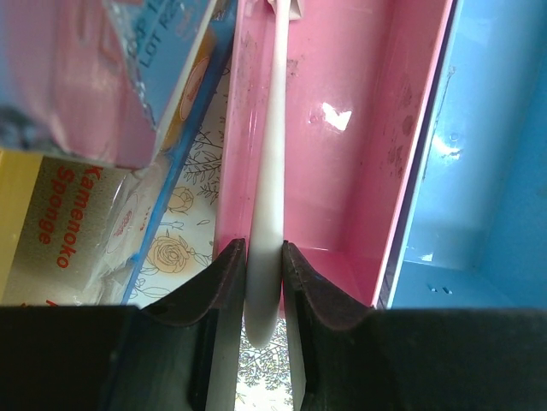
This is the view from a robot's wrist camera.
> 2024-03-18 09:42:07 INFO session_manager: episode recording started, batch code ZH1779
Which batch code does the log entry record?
The log entry records the batch code ZH1779.
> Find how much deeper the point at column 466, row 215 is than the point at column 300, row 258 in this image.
3.1 inches
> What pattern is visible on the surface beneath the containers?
The surface bears a floral pattern with line-drawn roses and foliage on a pale background.
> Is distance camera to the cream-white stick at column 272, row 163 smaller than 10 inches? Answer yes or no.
yes
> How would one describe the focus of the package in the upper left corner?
Noticeably blurred
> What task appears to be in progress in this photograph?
The gripper appears to be picking up or placing a long white utensil-like object at a pink container.
